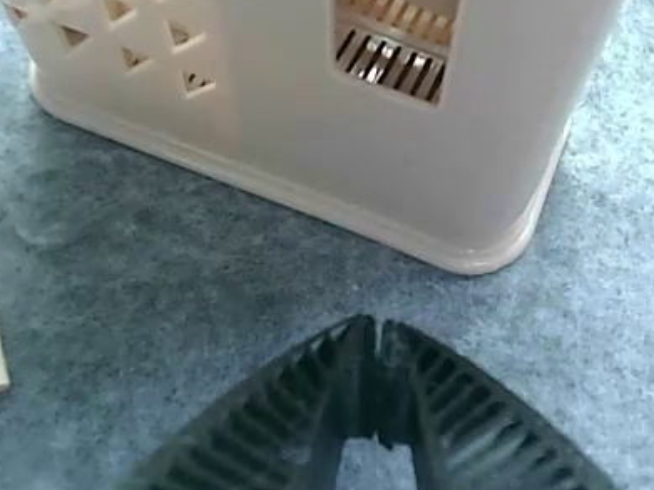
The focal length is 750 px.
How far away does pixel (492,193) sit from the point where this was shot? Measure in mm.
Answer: About 161 millimetres
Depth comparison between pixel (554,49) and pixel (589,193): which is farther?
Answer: Pixel (589,193)
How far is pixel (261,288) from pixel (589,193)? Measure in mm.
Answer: About 91 millimetres
